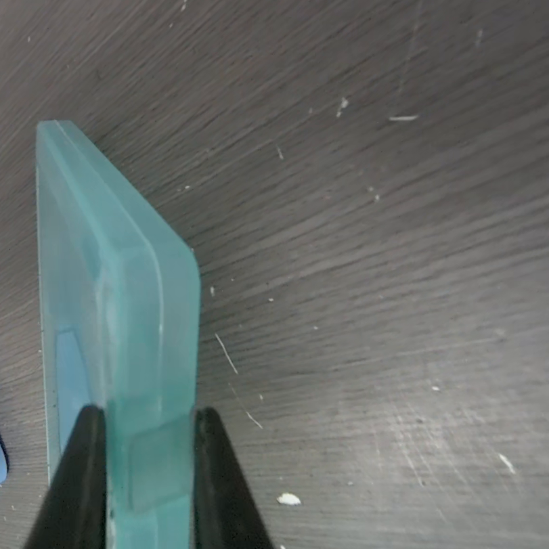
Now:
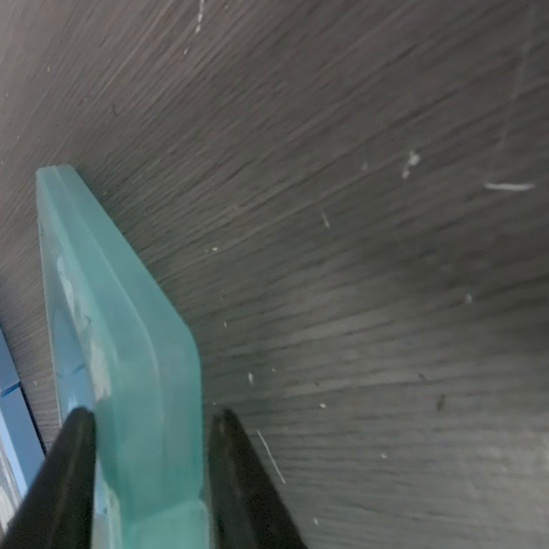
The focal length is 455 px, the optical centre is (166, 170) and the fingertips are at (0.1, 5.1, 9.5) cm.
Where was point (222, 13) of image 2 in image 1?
out of view
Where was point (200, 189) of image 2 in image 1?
[176, 138]
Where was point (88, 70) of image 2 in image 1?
[73, 40]
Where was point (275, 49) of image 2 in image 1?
[247, 25]
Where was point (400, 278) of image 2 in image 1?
[332, 190]
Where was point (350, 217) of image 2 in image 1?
[298, 149]
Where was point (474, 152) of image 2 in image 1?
[384, 96]
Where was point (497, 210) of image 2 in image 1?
[396, 134]
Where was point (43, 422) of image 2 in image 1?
out of view
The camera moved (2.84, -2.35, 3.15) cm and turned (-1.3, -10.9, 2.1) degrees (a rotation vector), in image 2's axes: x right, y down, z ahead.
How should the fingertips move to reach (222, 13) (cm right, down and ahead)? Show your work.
In image 1: out of view, so can't triangulate
Depth ≈ 13.3 cm
Right of the camera ≈ 1.6 cm
Down from the camera ≈ -4.3 cm
From the fingertips = (right, down, depth) - fingertips = (1.6, -4.3, 13.3) - (0.1, 5.1, 9.5) = (1.5, -9.4, 3.8) cm
If I closed now, would that point be between the fingertips? no
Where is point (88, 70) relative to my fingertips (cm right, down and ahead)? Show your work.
In image 1: (73, 40)
Lens distortion: small
Corrected for the turn = (73, 40) rotated by (1.3, 10.9, -2.1) degrees = (156, 34)
Disparity in x = 156 - 88 = 68 px
Pixels from centre = 156 - 166 = -10 px
Depth = (focal length * move right - pixels from centre * move ahead) / disparity = (455 * 2.84 - (-10) * 3.15) / 68 = (1292.2 - (-31.5)) / 68 = 1323.7 / 68 = 19.5 cm
Right of the camera ≈ -3.3 cm
Down from the camera ≈ -4.0 cm
From the fingertips = (right, down, depth) - fingertips = (-3.3, -4.0, 19.5) - (0.1, 5.1, 9.5) = (-3.4, -9.1, 10.0) cm
If I closed now, would that point be between the fingertips? no
